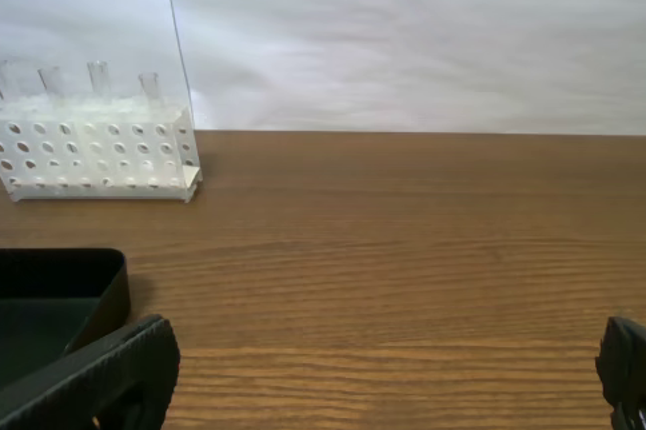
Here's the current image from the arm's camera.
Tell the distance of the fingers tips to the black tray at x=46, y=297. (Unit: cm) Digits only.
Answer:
34.2
